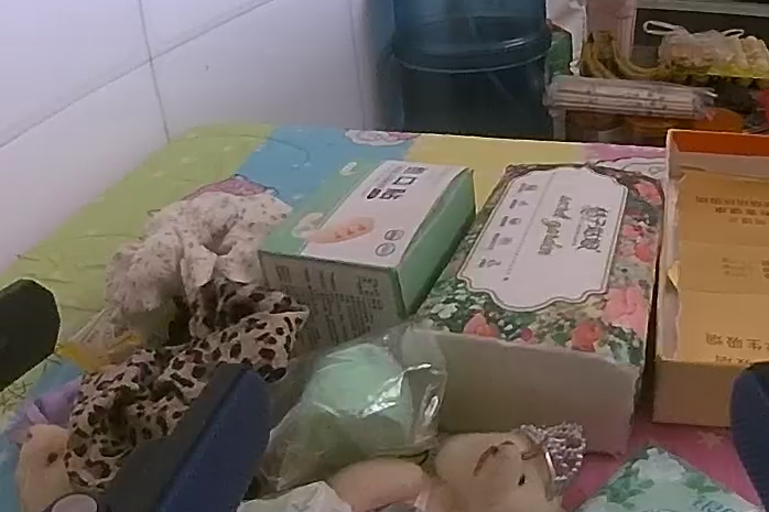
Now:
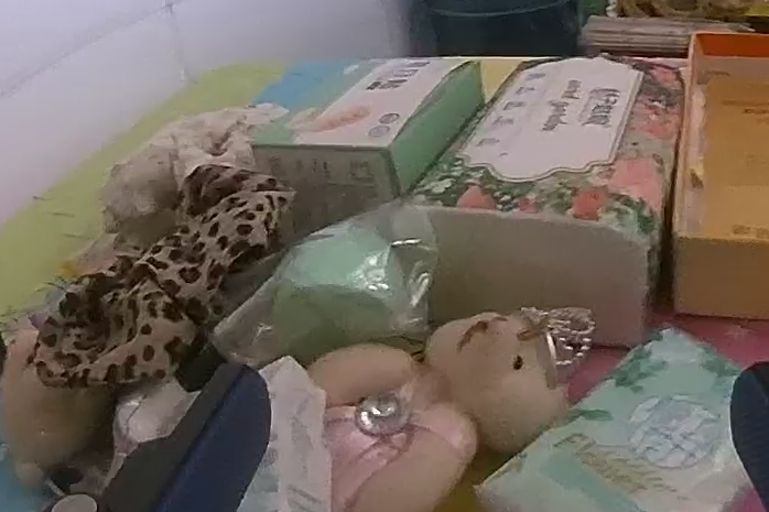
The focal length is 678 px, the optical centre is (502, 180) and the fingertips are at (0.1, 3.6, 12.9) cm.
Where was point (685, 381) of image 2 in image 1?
[670, 498]
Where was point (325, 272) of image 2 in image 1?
[347, 398]
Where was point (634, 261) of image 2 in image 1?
[624, 387]
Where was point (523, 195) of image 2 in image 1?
[525, 325]
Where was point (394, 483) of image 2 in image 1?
out of view
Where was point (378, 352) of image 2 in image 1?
[393, 466]
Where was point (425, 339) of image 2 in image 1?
[435, 453]
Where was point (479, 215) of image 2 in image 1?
[485, 342]
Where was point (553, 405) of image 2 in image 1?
out of view
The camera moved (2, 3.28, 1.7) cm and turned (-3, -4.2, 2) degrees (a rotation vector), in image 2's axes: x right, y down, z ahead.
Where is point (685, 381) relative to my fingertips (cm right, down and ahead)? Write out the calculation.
Same point in image 1: (670, 498)
Lens distortion: too large to triangulate
Estimated depth ≈ 17.5 cm
Right of the camera ≈ 5.0 cm
Down from the camera ≈ 5.5 cm
Offset = (right, down, depth) − fingertips = (5.0, 5.5, 17.5) − (0.1, 3.6, 12.9) = (4.9, 1.9, 4.6) cm
Between the fingers? no
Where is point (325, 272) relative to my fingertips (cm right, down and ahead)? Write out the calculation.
Same point in image 1: (347, 398)
Lens distortion: too large to triangulate
Estimated depth ≈ 19.2 cm
Right of the camera ≈ -5.2 cm
Down from the camera ≈ 2.7 cm
Offset = (right, down, depth) − fingertips = (-5.2, 2.7, 19.2) − (0.1, 3.6, 12.9) = (-5.3, -0.9, 6.3) cm
Between the fingers? no
